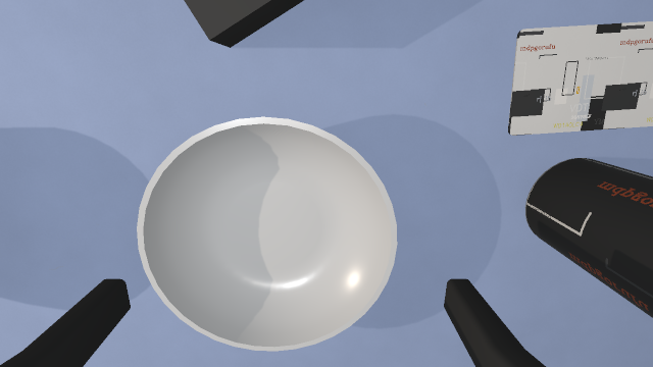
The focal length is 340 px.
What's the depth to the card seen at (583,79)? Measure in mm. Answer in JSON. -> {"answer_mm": 182}
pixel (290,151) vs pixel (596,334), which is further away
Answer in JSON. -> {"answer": "pixel (596,334)"}
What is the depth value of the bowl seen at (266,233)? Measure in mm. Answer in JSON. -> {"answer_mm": 197}
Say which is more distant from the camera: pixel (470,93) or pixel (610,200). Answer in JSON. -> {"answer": "pixel (470,93)"}
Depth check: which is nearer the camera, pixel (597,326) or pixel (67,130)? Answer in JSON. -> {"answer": "pixel (67,130)"}
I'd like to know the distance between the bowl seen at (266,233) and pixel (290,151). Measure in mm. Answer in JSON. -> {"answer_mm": 52}
